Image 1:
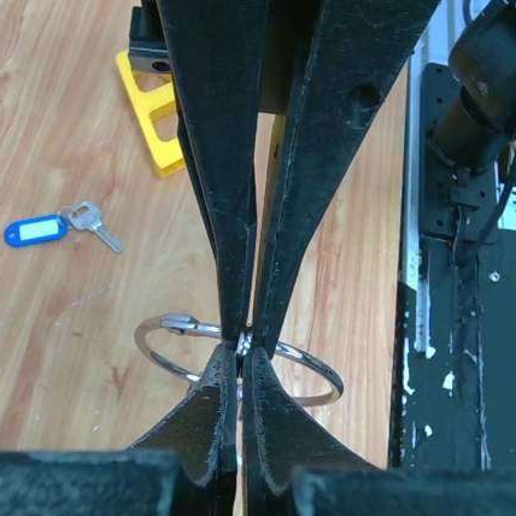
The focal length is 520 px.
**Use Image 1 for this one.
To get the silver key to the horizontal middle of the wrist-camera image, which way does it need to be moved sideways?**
right

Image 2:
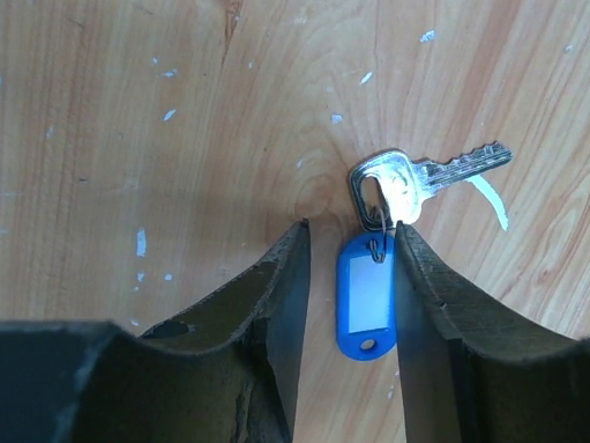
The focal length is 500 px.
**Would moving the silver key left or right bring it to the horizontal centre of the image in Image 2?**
left

